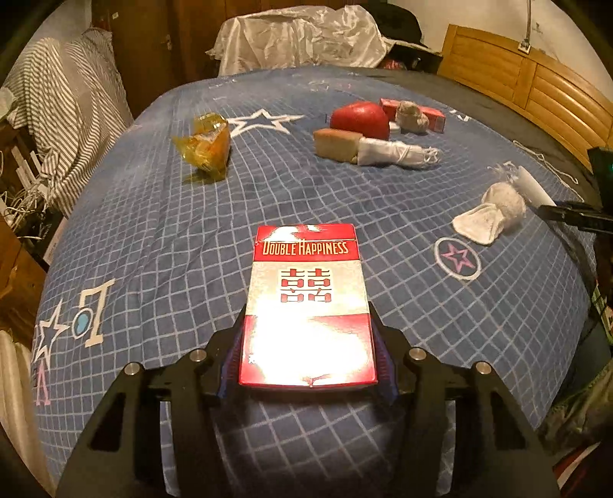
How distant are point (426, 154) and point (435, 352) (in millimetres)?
228

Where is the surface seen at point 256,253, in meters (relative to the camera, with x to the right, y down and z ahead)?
(-0.026, -0.001, 0.114)

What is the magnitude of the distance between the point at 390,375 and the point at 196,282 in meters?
0.12

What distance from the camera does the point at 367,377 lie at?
0.08 meters

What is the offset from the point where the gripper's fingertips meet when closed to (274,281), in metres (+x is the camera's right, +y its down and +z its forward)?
(-0.015, -0.023, -0.025)

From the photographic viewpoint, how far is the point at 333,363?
8.4 cm

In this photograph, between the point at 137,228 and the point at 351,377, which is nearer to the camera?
the point at 351,377

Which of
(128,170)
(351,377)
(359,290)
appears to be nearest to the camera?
(351,377)

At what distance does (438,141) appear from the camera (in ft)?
0.97

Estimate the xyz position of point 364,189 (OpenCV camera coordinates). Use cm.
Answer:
(4.9, -5.8, 19.9)

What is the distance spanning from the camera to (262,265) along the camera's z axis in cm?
11.0

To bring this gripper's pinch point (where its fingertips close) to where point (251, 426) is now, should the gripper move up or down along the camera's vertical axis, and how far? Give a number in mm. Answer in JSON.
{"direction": "down", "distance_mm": 43}

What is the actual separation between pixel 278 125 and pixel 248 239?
0.24 m

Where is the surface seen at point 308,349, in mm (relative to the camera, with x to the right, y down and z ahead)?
(0, 37, 88)

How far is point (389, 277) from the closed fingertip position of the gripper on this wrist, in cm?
5.4

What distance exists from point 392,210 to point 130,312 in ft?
0.68

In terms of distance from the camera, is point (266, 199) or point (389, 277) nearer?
point (389, 277)

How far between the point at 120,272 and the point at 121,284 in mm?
14

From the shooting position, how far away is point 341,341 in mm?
89

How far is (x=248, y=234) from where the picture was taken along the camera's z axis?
16.4cm

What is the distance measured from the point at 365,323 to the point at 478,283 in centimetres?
10.2

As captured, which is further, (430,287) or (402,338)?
(430,287)

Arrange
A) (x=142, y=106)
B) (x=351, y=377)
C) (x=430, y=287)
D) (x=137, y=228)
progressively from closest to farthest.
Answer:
(x=351, y=377) < (x=430, y=287) < (x=137, y=228) < (x=142, y=106)

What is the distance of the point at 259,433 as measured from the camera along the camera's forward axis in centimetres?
8.2

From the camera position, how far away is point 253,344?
8.9cm

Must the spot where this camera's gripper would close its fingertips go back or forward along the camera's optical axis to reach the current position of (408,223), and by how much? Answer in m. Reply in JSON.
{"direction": "forward", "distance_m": 0.039}

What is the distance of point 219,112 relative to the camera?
388 millimetres
